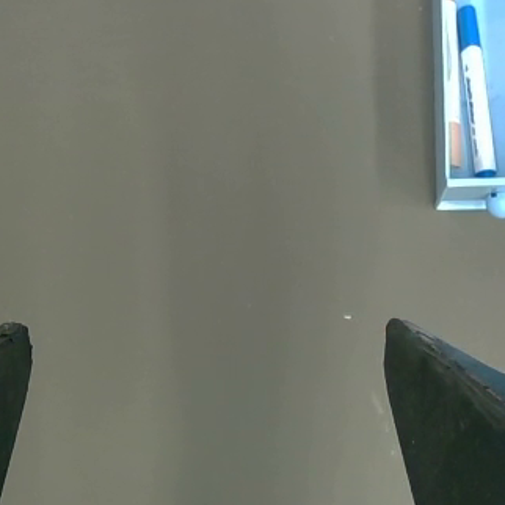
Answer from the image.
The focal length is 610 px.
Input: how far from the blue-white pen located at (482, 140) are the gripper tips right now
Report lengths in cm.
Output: Around 32.7 centimetres.
